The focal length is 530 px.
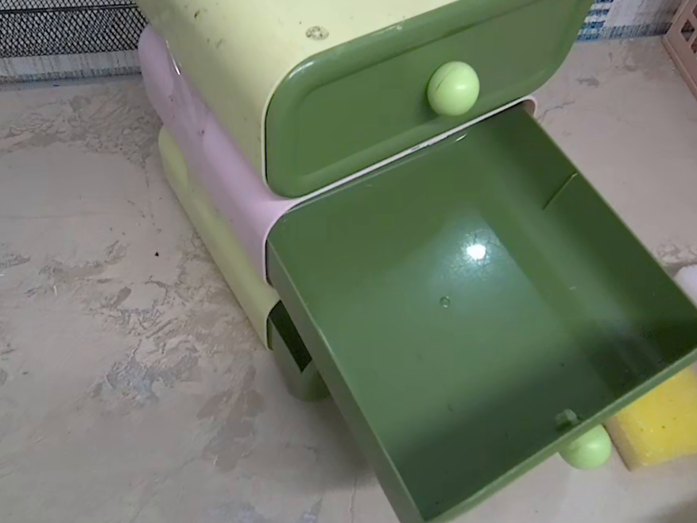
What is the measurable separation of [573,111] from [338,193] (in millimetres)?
361

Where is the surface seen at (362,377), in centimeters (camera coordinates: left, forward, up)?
(-0.5, 29.8, -6.1)

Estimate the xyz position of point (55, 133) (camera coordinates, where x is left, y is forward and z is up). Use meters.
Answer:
(0.298, 0.511, 0.120)

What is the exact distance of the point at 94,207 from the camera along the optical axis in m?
0.46

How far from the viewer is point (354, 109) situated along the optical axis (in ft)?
0.82

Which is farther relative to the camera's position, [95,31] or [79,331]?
[95,31]

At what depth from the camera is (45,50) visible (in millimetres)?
546

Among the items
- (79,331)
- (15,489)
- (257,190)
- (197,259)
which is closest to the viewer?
(257,190)

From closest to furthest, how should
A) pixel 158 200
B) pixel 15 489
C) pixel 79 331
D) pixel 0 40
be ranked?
1. pixel 15 489
2. pixel 79 331
3. pixel 158 200
4. pixel 0 40

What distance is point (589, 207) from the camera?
1.154ft

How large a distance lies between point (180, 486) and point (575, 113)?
51.0 centimetres

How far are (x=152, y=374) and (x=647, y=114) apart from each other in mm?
543

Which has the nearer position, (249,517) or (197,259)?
(249,517)

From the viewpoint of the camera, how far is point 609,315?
13.50 inches

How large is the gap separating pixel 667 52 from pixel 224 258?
578 mm

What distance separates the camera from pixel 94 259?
42.6cm

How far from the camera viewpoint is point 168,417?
1.156 ft

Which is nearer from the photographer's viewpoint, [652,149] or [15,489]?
[15,489]

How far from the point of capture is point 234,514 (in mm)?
320

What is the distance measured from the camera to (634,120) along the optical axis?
595mm

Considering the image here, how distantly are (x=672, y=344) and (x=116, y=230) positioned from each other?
40.8cm

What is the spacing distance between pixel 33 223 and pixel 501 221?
383 millimetres

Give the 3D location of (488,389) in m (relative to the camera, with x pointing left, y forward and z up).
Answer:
(-0.076, 0.311, -0.069)
